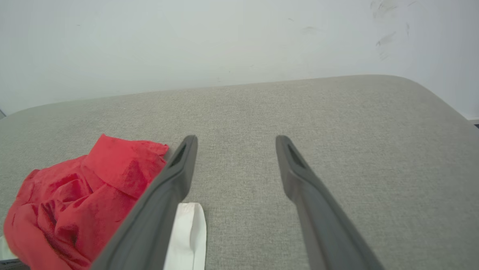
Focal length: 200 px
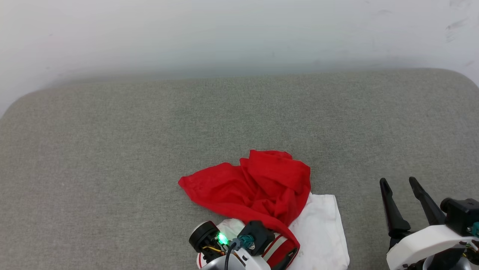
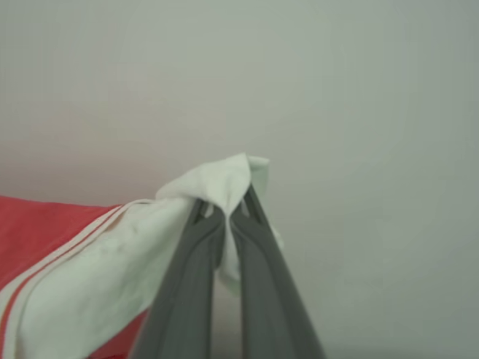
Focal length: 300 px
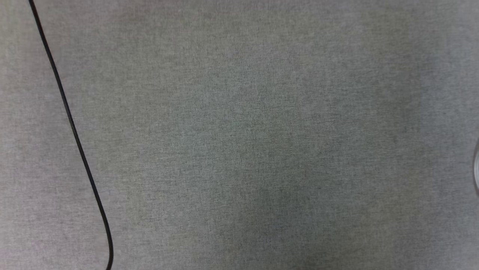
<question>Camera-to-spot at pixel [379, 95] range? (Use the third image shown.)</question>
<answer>250 millimetres</answer>
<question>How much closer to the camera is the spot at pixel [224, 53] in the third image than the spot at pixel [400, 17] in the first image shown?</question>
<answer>246 millimetres</answer>
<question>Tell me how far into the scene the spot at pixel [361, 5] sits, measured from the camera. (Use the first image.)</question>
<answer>470 millimetres</answer>
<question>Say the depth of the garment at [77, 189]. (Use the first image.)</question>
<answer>228 millimetres</answer>
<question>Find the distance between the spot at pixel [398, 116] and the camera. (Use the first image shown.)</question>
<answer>307 millimetres</answer>
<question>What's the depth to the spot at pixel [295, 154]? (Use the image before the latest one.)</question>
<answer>280 millimetres</answer>
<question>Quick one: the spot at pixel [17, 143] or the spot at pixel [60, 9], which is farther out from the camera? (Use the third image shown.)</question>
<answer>the spot at pixel [17, 143]</answer>
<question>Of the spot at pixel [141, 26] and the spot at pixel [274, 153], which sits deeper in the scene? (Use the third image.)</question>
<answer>the spot at pixel [274, 153]</answer>
